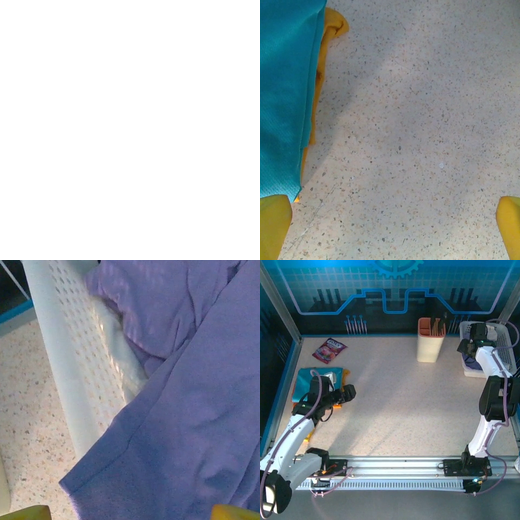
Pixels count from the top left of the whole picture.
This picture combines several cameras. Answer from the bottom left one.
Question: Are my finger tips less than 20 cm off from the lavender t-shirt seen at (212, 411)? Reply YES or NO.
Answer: YES.

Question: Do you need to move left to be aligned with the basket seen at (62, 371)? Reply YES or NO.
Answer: YES.

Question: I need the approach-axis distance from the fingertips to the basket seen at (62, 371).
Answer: Roughly 8 cm.

